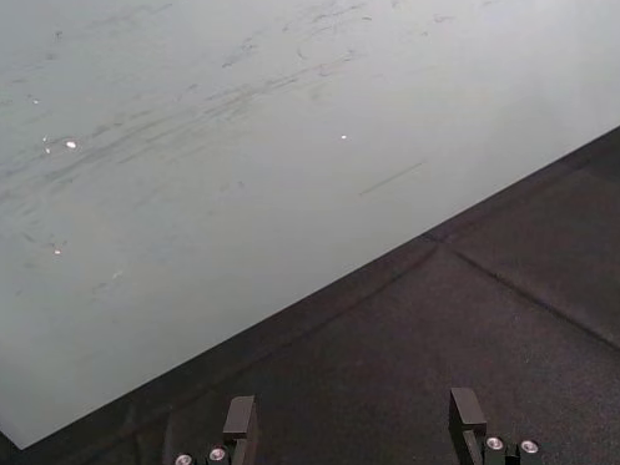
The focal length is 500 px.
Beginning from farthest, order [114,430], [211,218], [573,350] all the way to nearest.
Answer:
[211,218]
[114,430]
[573,350]

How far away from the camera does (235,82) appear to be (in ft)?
1.994

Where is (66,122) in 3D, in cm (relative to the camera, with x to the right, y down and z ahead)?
(-28.5, -12.9, 59.1)

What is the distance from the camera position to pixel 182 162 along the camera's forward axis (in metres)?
0.622

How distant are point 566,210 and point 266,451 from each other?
1.212ft

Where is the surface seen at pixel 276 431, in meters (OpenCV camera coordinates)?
(-0.027, 0.161, 0.404)

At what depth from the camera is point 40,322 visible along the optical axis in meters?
0.655

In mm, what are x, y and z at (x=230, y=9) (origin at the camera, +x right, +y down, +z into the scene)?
(-94, -265, 585)

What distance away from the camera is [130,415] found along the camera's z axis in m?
0.529

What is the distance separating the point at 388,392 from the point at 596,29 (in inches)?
25.22

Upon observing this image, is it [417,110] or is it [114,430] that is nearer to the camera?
[114,430]

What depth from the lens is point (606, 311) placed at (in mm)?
344

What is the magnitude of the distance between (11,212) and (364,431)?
1.645ft

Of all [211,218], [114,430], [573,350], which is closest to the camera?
[573,350]

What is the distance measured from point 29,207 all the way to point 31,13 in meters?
0.223

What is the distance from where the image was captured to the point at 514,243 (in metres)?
0.484

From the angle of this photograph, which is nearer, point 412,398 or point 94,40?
point 412,398

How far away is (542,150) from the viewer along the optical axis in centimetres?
74.3

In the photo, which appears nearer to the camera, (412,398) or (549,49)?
(412,398)

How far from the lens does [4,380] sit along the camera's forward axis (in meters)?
0.667

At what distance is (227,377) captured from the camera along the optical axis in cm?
51.0

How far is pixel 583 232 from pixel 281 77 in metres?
0.388

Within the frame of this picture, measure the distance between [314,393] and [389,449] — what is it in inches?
4.08
